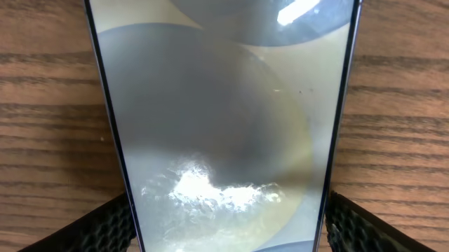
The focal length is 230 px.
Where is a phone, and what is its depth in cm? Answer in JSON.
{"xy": [223, 69], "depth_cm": 7.0}
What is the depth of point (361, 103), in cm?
8.3
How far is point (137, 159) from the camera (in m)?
0.081
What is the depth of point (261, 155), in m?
0.081
